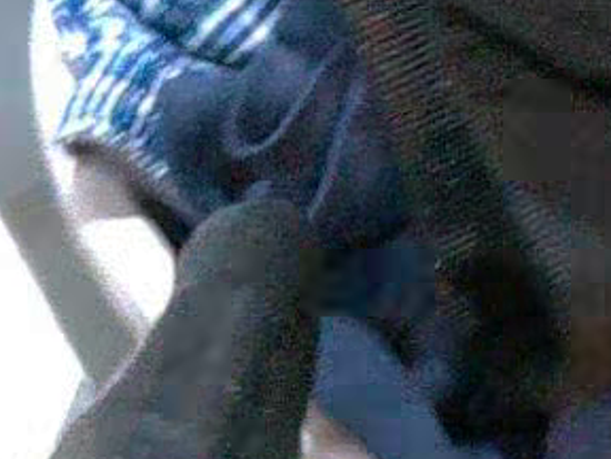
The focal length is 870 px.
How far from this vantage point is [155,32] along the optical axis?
0.190m

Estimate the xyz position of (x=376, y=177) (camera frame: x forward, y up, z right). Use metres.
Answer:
(0.150, 0.009, 0.013)

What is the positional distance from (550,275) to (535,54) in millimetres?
33

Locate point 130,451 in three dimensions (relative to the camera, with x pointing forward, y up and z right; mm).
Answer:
(63, -16, -12)

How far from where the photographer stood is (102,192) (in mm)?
198

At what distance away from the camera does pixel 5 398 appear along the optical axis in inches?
29.76

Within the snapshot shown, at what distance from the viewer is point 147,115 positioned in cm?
18.2

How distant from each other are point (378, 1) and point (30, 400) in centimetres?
69.3

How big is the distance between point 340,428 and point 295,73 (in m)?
0.065

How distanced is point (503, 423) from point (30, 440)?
659mm

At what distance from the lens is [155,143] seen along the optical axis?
0.180 m

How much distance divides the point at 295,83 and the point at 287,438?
3.68 inches

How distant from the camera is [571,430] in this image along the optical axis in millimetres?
139

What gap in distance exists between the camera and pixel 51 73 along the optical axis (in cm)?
21.1

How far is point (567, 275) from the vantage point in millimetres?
126

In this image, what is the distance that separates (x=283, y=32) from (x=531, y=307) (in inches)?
2.69

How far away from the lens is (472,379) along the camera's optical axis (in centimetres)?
14.4

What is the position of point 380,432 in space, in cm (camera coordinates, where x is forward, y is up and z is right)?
(15.4, -3.6, 1.4)
